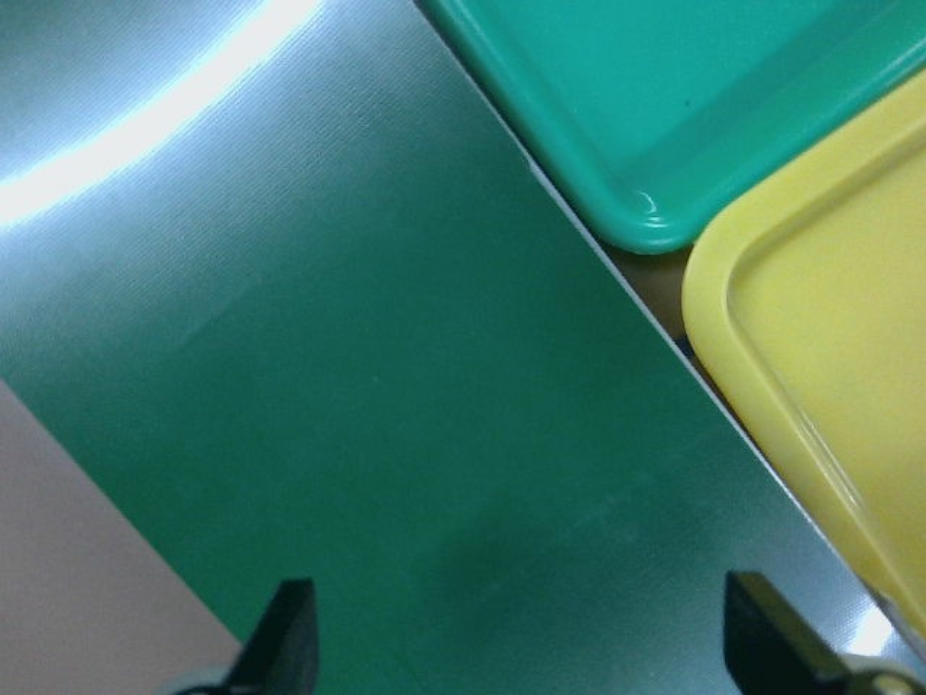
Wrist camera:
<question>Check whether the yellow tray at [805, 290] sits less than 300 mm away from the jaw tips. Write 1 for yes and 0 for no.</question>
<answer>1</answer>
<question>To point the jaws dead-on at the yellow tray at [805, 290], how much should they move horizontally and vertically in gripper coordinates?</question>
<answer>right: 111 mm; up: 69 mm</answer>
